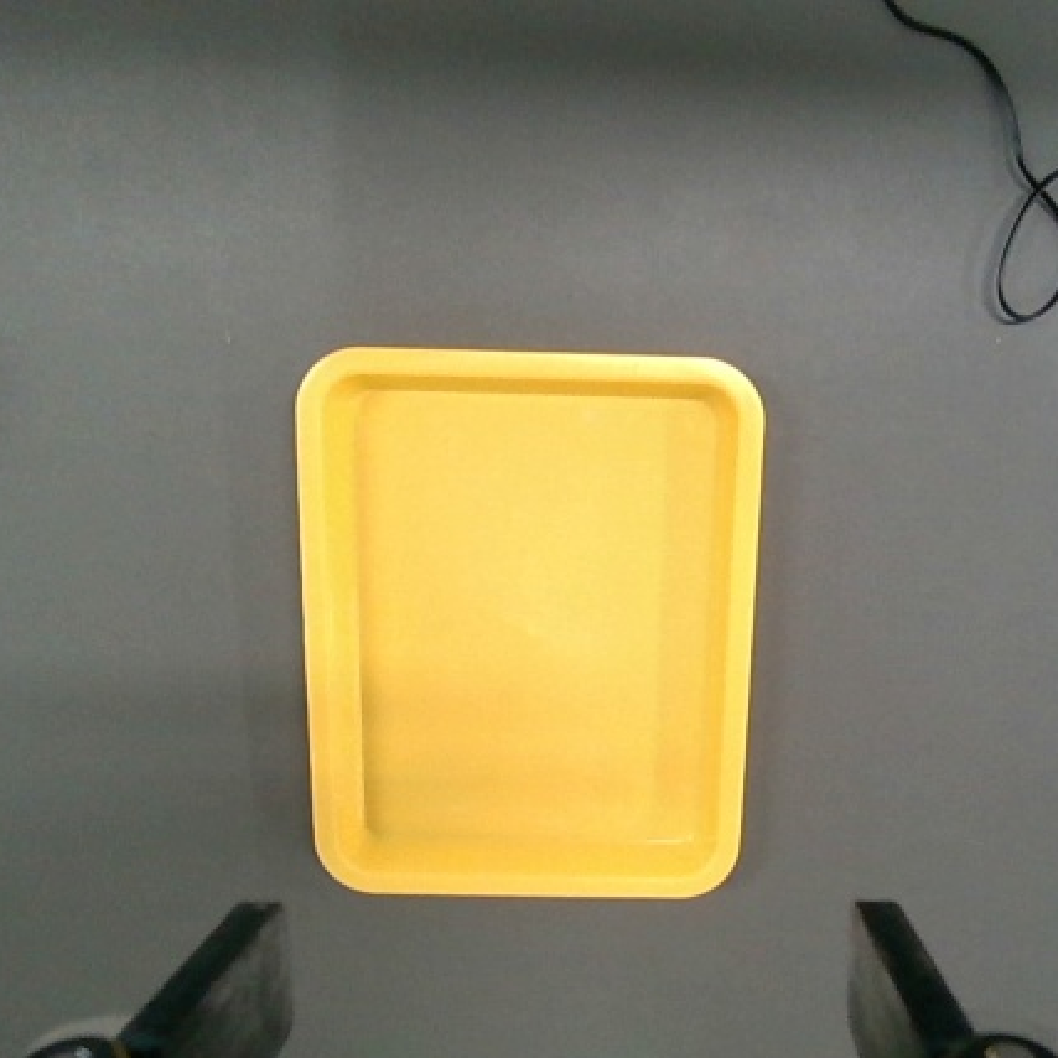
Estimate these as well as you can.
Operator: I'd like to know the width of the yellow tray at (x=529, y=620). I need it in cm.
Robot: Just about 26.7 centimeters.
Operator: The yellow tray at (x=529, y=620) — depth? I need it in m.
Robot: The camera is 0.597 meters from the yellow tray at (x=529, y=620).
